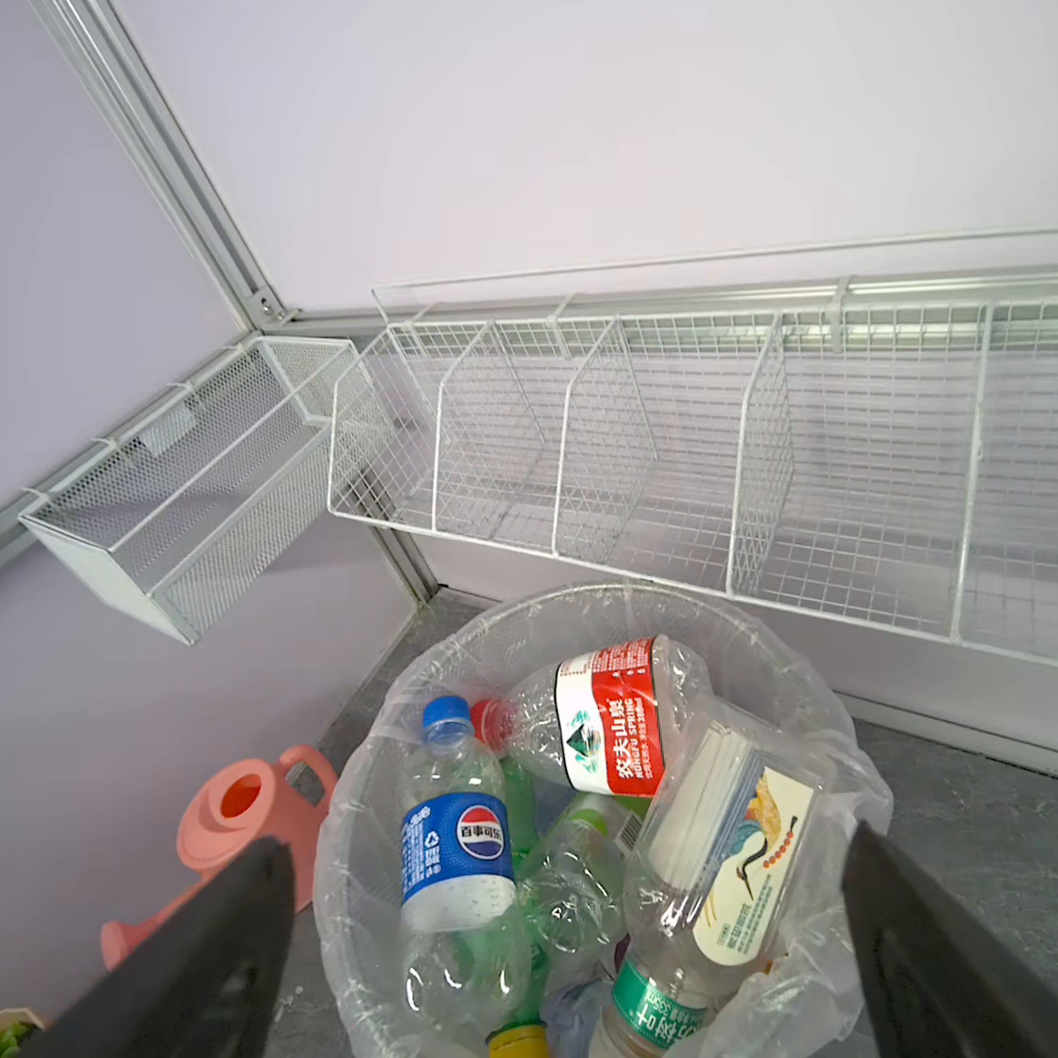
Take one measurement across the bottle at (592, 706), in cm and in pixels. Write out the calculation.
True span ≈ 8.7 cm
Endpoints: (554, 781), (626, 642)
Apparent span = √((626 − 554)² + (781 − 642)²) = 157 px
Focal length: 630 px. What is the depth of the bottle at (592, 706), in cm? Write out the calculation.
Depth = focal length × true span ÷ apparent span = 630 × 8.7 ÷ 157 = 34.9 cm
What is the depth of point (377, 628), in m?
0.846
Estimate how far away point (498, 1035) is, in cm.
29.1
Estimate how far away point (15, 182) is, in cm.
49.1
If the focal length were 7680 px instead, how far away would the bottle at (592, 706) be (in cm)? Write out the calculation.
Depth = focal length × true span ÷ apparent span = 7680 × 8.7 ÷ 157 = 425.6 cm
